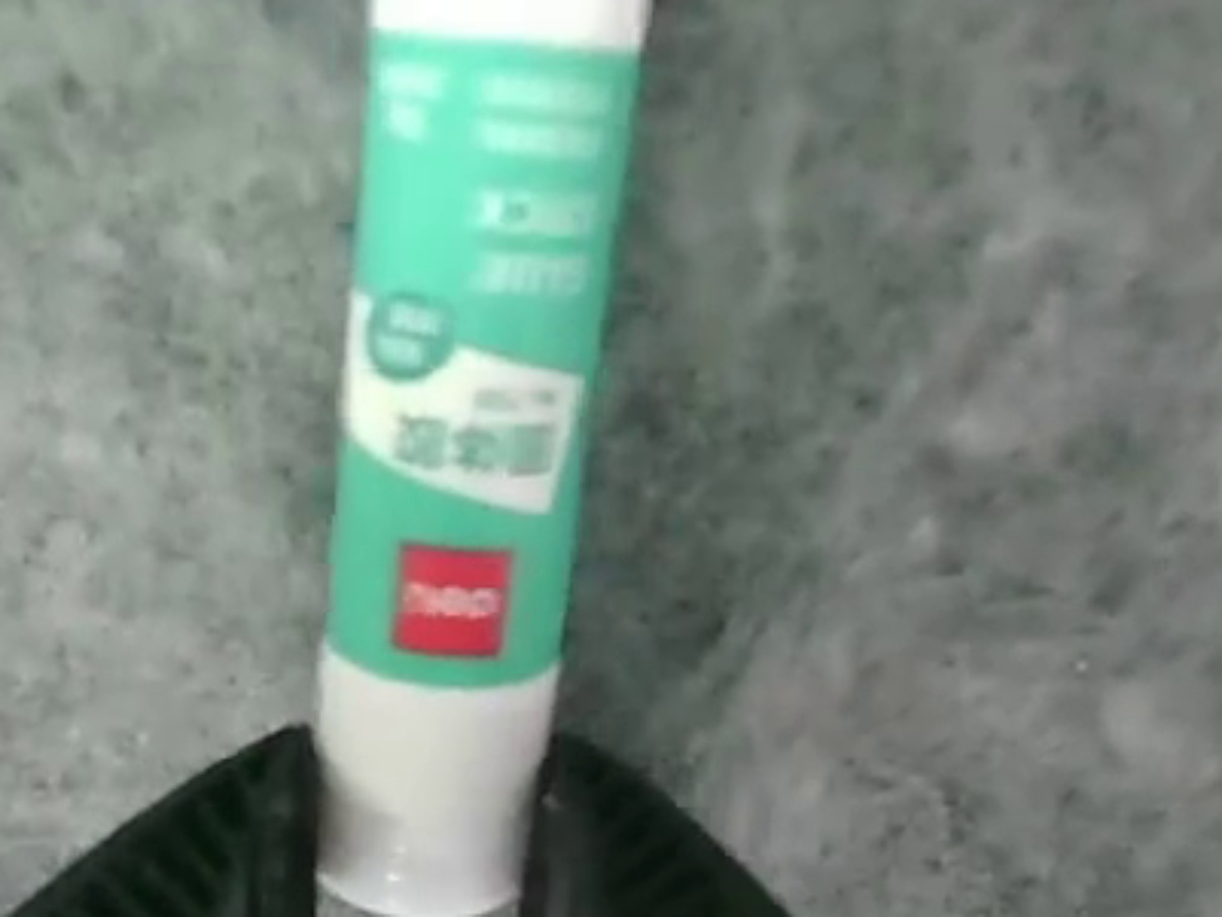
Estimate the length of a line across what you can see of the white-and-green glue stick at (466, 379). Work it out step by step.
True size ≈ 1.9 cm
Edges: (344, 367), (593, 392)
Size in the image = √((593 − 344)² + (392 − 367)²) = 250 px
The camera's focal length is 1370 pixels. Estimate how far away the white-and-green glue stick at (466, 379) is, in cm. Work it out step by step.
Depth = focal length × true size ÷ size in the image = 1370 × 1.9 ÷ 250 = 10.4 cm
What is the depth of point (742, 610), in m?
0.12
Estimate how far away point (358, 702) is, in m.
0.11
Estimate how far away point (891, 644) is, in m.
0.12
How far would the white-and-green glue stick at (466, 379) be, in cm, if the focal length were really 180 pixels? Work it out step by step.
Depth = focal length × true size ÷ size in the image = 180 × 1.9 ÷ 250 = 1.4 cm
